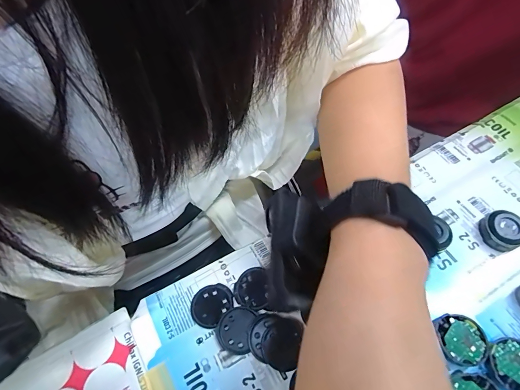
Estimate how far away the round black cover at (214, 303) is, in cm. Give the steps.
Endpoints: (211, 284), (211, 328)
Physical span ≈ 3.1 cm
Apparent span = 328 - 284 = 44 px
Focal length ≈ 320 px
Depth = focal length · physical span / apparent span = 320 · 3.1 / 44 = 22.5 cm
